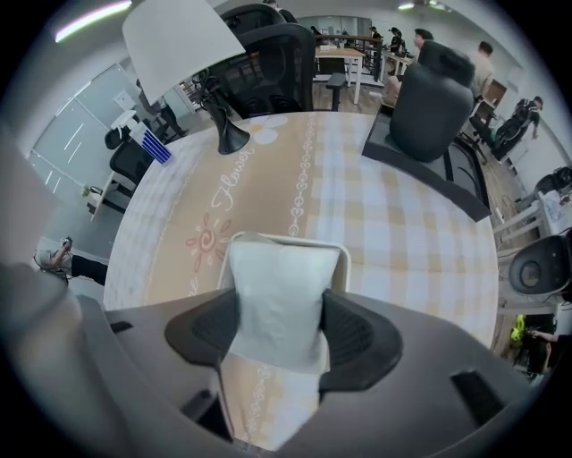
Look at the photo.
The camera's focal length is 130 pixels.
the surface at (x=357, y=112) range from camera	54 inches.
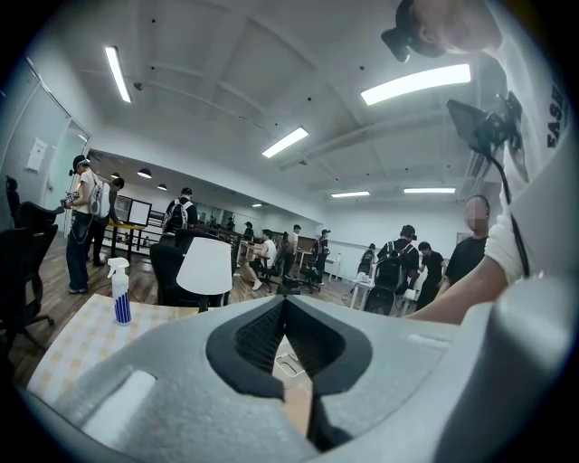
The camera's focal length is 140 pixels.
the surface at (x=237, y=227) range from camera	189 inches.
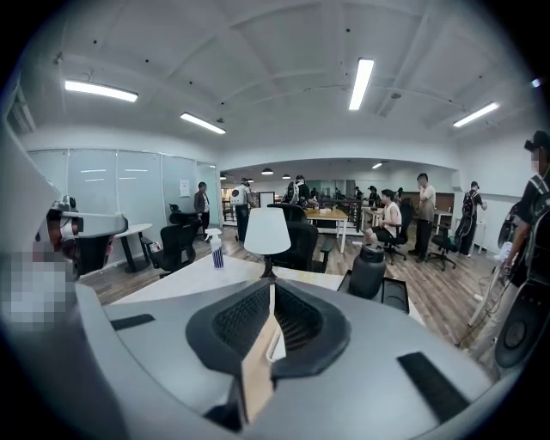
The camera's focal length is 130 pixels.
the surface at (x=309, y=157) range from camera	126 inches.
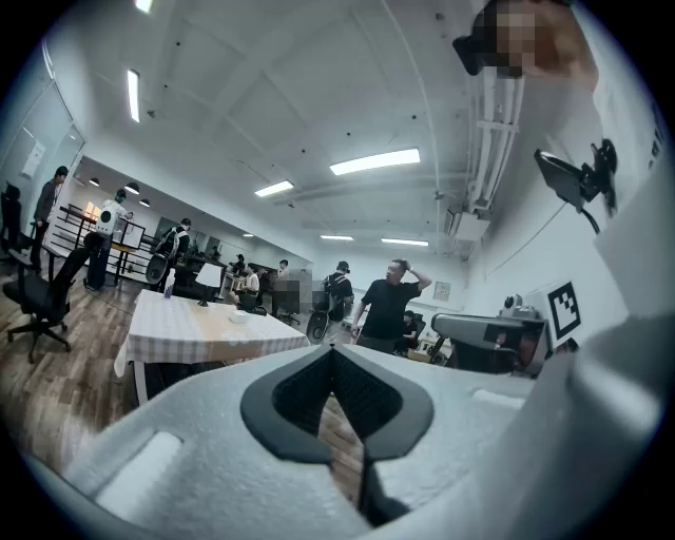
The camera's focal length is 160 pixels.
the surface at (x=285, y=210) range from camera	203 inches.
